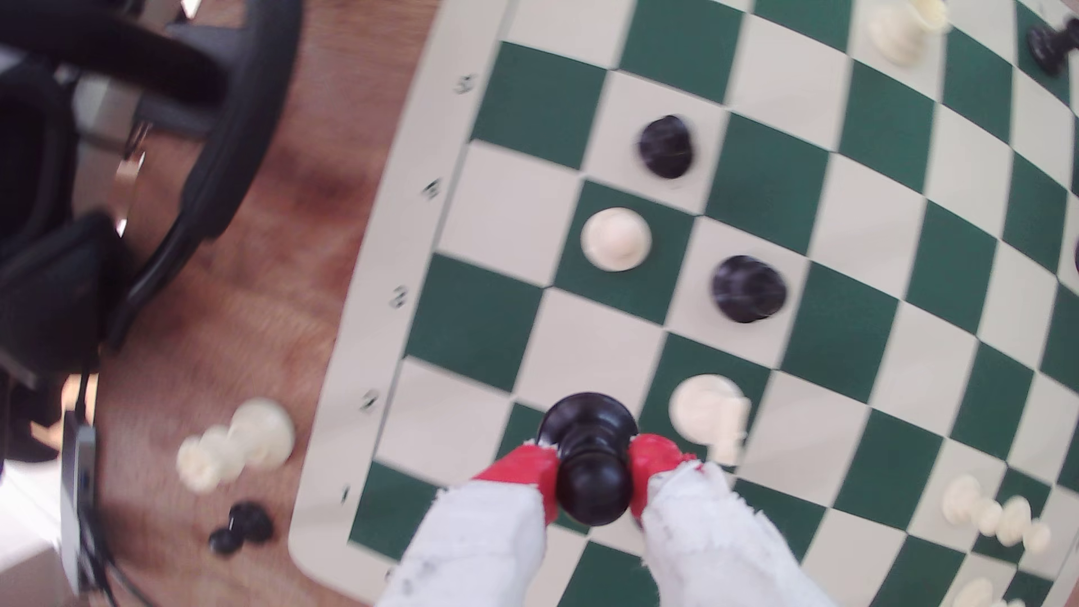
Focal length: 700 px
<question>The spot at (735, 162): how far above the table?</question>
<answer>Its height is 0.0 centimetres.</answer>
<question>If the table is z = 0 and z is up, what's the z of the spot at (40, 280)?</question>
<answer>It's 6.2 centimetres up.</answer>
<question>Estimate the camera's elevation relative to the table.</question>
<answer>It's 21.7 centimetres up.</answer>
